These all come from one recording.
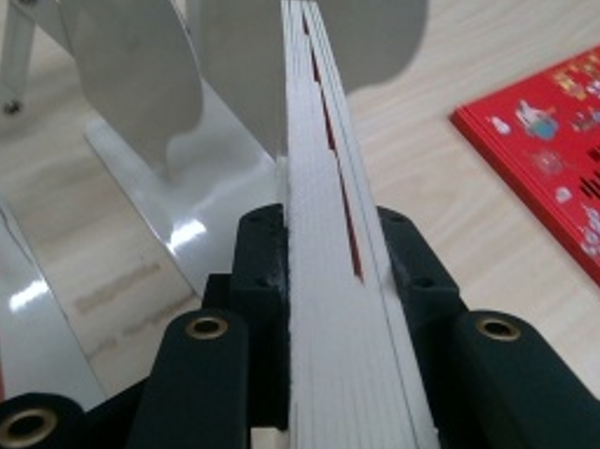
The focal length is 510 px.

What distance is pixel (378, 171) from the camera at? 12.6in
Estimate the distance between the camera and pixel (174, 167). 11.5in
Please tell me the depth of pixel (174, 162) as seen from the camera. 11.6in
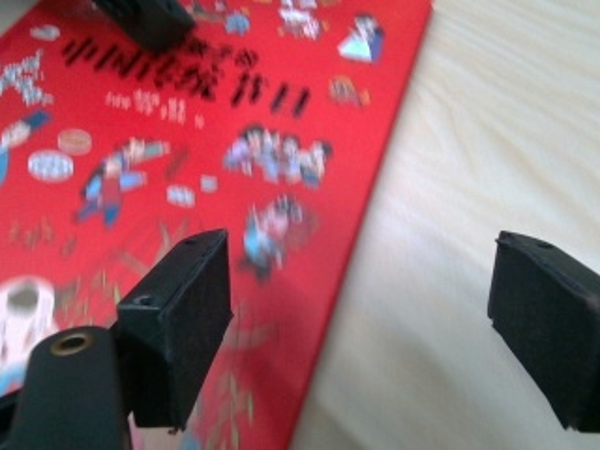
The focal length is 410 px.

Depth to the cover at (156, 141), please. 6.1in
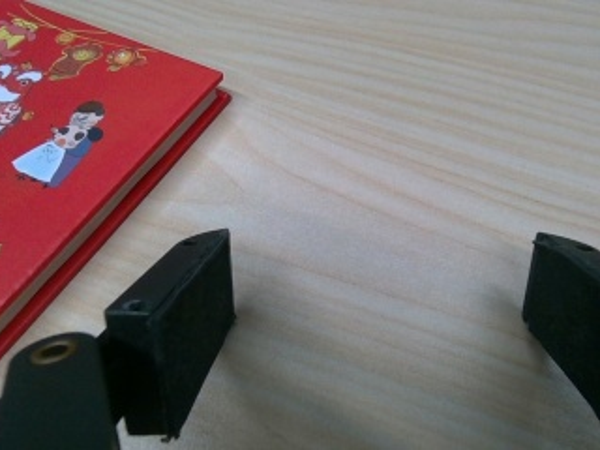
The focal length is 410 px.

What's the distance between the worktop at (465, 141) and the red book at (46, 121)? 5.1in
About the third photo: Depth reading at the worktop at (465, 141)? 5.0in
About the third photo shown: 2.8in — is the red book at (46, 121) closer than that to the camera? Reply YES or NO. NO
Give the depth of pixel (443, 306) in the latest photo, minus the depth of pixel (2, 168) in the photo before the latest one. -2.0in
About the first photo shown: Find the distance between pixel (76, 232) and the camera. 10.4in
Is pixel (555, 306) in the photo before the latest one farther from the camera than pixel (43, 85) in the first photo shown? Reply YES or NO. NO
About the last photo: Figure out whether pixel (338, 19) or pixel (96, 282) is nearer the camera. Pixel (96, 282)
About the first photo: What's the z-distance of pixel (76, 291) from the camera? 9.8in
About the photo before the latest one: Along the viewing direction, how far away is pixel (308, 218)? 5.5in
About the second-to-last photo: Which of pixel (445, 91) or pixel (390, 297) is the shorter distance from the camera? Pixel (390, 297)
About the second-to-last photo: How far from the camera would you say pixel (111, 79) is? 6.8in
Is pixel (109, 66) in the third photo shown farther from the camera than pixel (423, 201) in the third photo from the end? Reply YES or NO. NO
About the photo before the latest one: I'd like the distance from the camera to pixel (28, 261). 5.2in
